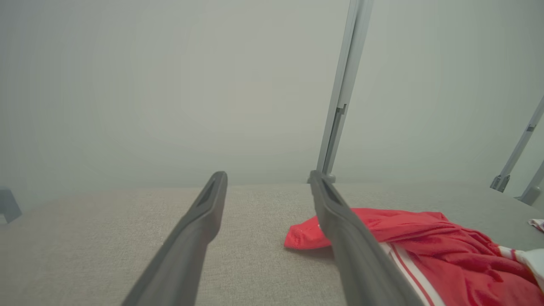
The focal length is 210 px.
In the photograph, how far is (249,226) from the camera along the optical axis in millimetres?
305

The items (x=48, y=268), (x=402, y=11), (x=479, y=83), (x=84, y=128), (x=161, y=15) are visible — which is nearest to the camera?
(x=48, y=268)

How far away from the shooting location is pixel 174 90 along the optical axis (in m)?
0.553

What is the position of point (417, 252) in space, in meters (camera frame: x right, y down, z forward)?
(0.161, 0.099, 0.225)

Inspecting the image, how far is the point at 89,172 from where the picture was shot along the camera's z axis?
1.918 ft

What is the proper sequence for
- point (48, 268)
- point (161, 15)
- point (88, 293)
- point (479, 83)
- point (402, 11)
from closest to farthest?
point (88, 293) < point (48, 268) < point (161, 15) < point (402, 11) < point (479, 83)

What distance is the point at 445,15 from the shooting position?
624 mm

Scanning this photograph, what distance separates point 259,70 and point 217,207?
0.572 m

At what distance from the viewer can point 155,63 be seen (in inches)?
20.35

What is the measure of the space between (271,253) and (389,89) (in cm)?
69.8

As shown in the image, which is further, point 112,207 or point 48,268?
point 112,207

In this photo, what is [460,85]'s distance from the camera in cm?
74.5

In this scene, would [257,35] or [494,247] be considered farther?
[257,35]

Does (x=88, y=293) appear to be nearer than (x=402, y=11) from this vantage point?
Yes

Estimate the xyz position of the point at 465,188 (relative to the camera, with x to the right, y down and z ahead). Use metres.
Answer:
(0.499, 0.066, 0.520)

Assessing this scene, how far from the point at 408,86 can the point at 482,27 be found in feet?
1.052

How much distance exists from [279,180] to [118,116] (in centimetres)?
51.9

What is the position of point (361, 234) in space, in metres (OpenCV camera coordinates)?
(0.030, 0.024, 0.069)

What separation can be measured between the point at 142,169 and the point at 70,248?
1.336ft

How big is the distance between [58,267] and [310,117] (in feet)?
2.118

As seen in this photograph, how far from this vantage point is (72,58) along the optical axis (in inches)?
18.41

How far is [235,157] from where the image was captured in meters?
0.674

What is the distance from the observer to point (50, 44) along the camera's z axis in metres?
0.444
